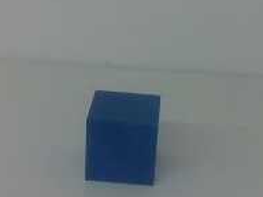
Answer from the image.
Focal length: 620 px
1. At what distance from the camera does the blue cube at (123, 138) appear?
442 millimeters or so.
2. What distance separates pixel (147, 125) from the camera?
About 434 millimeters.
3. depth of pixel (122, 88)
I'd estimate 611 millimeters.
